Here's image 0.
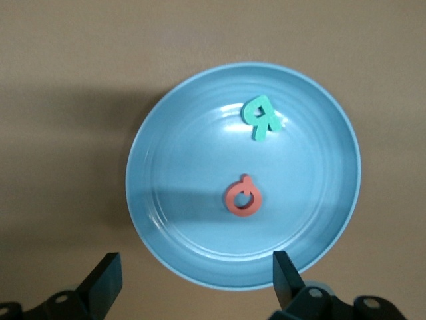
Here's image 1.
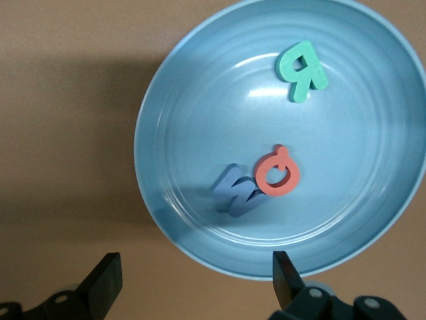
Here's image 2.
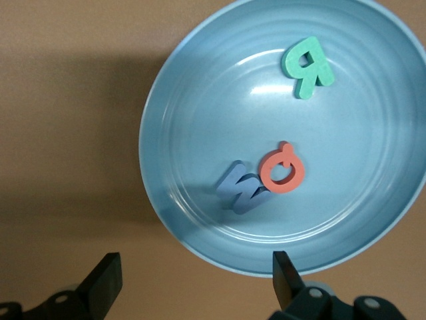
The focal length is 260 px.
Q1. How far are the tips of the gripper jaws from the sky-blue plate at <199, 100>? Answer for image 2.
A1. Measured from the fingertips, the sky-blue plate at <199, 100> is 4.0 in away.

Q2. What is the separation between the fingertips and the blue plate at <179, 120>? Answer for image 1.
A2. Distance from the fingertips to the blue plate at <179, 120>: 3.5 in.

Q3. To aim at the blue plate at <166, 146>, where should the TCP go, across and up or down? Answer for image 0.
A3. Getting the TCP in line with the blue plate at <166, 146> takes 1.1 in left and 2.6 in up.

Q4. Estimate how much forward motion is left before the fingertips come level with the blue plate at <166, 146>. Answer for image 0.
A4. The fingertips would draw level with the blue plate at <166, 146> after a forward move of 2.4 in.

